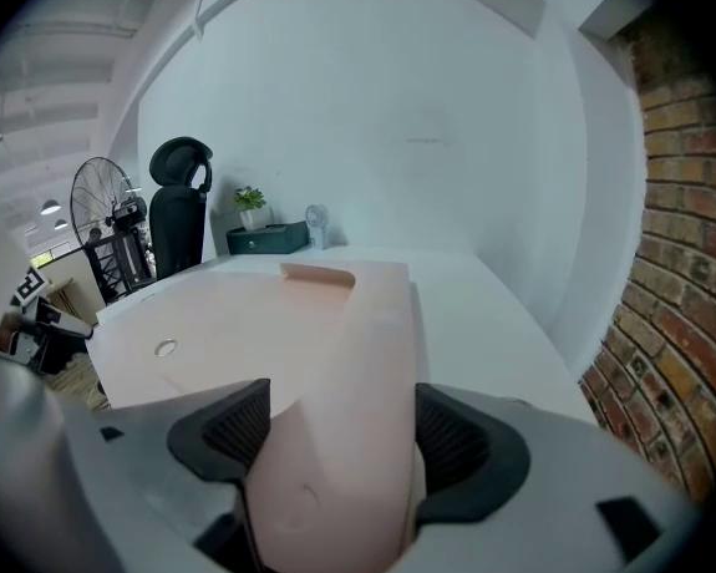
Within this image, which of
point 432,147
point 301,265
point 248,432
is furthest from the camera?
point 432,147

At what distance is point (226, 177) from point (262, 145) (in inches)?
9.39

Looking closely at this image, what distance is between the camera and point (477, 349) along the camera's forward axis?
173mm

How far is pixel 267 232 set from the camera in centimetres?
48.9

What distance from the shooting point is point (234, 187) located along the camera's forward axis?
0.623 meters

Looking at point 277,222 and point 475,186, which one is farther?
point 277,222

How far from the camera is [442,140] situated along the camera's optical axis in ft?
1.303

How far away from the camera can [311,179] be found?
0.537 m

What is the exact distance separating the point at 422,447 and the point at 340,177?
0.603 meters

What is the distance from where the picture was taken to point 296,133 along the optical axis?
484 mm

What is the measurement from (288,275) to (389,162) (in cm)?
43.0

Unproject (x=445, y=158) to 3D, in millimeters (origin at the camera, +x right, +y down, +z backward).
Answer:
(233, -332, -416)

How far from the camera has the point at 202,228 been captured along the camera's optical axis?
633 millimetres

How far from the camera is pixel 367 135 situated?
1.449 feet

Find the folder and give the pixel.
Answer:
(318, 300)

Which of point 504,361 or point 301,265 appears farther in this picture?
point 301,265

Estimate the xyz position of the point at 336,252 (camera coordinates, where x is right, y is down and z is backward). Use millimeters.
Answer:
(-60, -98, -526)

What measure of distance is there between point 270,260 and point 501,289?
1.699ft
